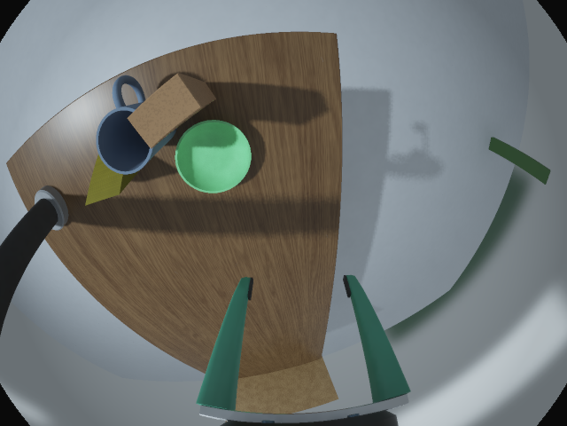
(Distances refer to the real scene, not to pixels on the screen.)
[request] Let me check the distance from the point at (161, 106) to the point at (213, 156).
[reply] Around 172mm.
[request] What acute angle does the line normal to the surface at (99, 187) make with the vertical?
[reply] Around 58°.
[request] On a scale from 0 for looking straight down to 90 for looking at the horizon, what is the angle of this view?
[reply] Around 37°.
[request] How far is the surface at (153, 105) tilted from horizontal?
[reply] Around 0°.
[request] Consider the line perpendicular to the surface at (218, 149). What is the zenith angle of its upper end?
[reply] Around 0°.
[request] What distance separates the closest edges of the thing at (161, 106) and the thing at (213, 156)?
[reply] Around 10mm.
